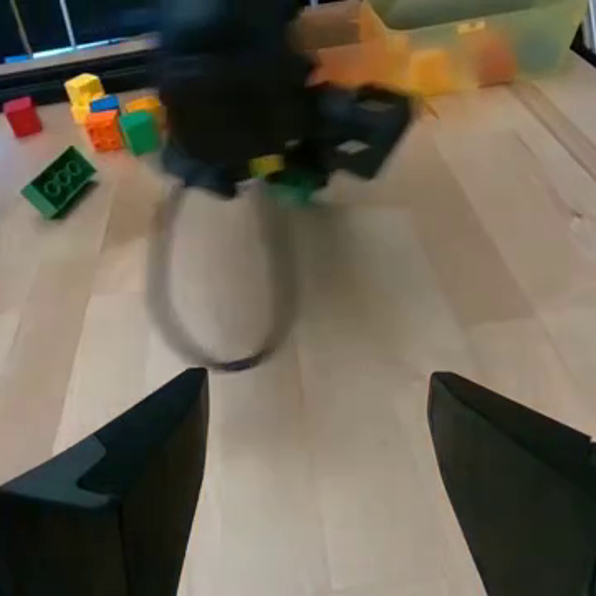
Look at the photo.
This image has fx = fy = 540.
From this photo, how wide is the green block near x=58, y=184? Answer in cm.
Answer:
Something like 3.3 centimeters.
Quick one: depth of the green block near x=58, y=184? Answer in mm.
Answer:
Roughly 463 millimeters from the viewpoint.
